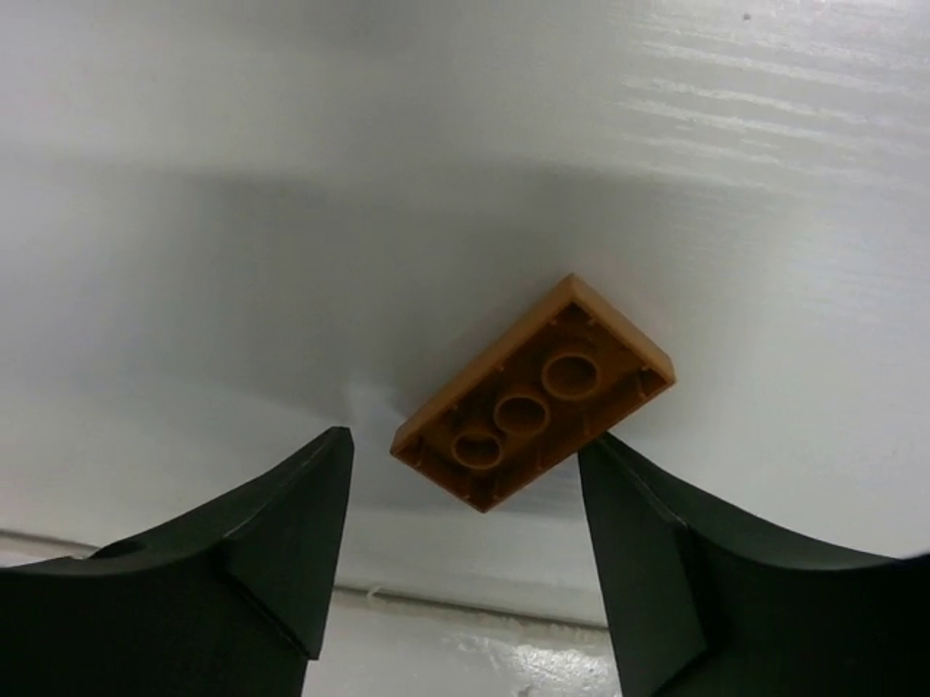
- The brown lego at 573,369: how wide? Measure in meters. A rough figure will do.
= 0.03
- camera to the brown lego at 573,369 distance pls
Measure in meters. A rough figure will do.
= 0.13
